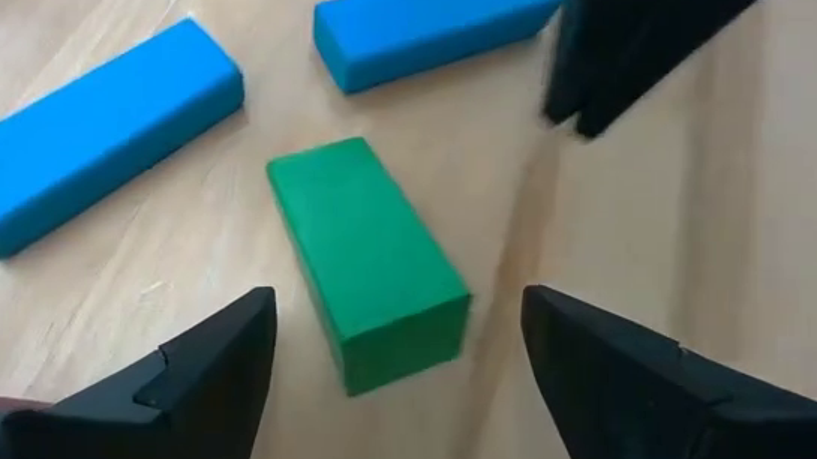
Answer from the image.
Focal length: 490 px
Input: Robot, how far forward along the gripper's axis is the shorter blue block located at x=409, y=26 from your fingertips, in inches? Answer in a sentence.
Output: The shorter blue block located at x=409, y=26 lies ahead of the gripper tips, along the gripper axis, by 2in.
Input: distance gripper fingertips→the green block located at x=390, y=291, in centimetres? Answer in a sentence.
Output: The Euclidean distance from the gripper fingertips to the green block located at x=390, y=291 is 1cm.
